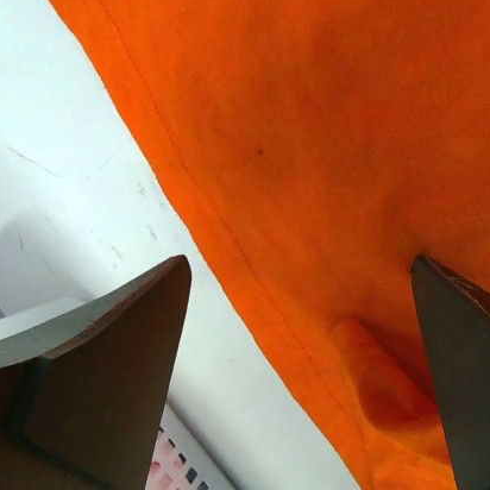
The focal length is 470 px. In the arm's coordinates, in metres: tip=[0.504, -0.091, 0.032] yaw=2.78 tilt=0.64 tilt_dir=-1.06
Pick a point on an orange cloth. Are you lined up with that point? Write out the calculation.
Orange cloth: at (351, 98)
Where the gripper would land if lowered straight down: (327, 237)
Offset right in the image: about 0.007 m
Offset up in the image: about 0.051 m
Image right, in the arm's axes = (cos(yaw), sin(yaw)) = (cos(2.78), sin(2.78)) = (-0.935, 0.354)
Image up, in the arm's axes = (-sin(yaw), cos(yaw)) = (-0.354, -0.935)
Move = offset right * image right + offset up * image up = 0.007 * (-0.935, 0.354) + 0.051 * (-0.354, -0.935) = (-0.025, -0.045) m
Goal = tip + move = (0.504, -0.091) + (-0.025, -0.045) = (0.479, -0.136) m
Length of the move = sqrt((-0.025)^2 + (-0.045)^2) = 0.051 m
Lined up (within 0.02 m)? 0.051 >= 0.02, so no
